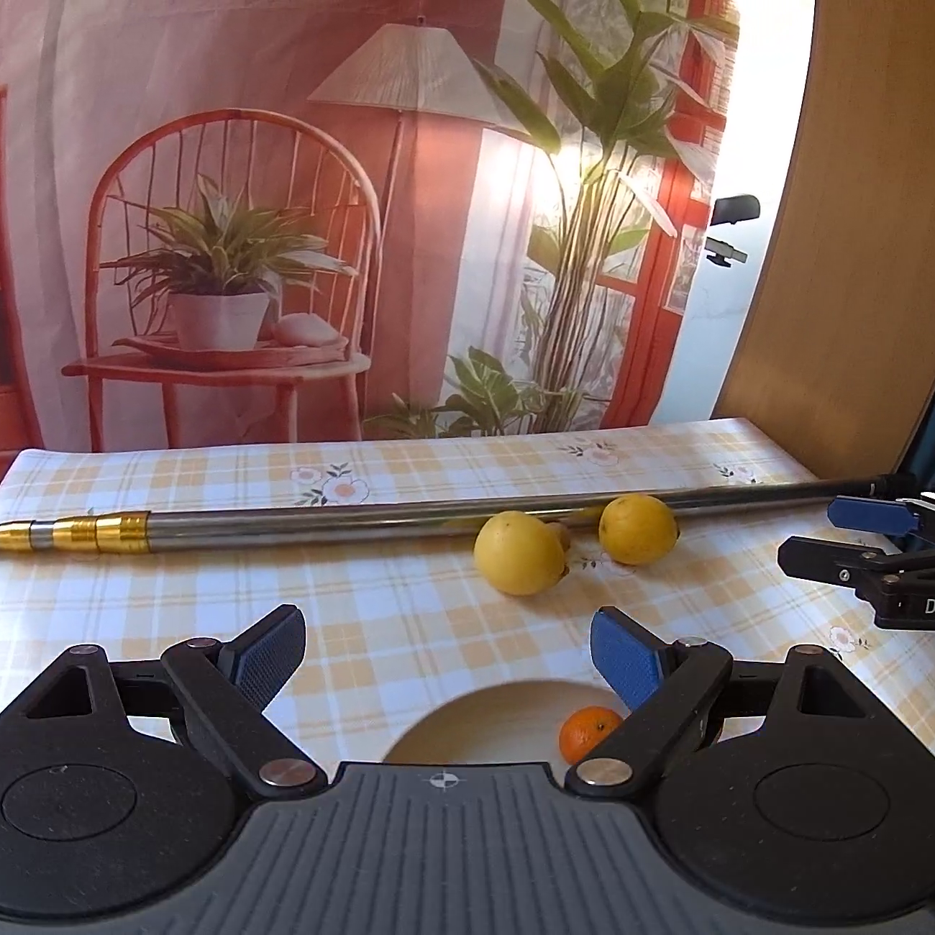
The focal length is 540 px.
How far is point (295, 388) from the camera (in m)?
0.76
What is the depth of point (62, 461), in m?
0.42
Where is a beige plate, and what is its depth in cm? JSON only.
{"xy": [509, 722], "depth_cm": 27.3}
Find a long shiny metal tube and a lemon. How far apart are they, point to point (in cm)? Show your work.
Long shiny metal tube: at (137, 531), depth ≈ 33.3 cm
Lemon: at (521, 559), depth ≈ 34.4 cm
Difference in the image plane ≈ 26.5 cm
Depth difference = 34.4 - 33.3 = 1.1 cm
Straight-line distance = sqrt(difference in the image plane^2 + depth difference^2) = sqrt(26.5^2 + 1.1^2) = 26.5 cm
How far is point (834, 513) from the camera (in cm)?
25.0
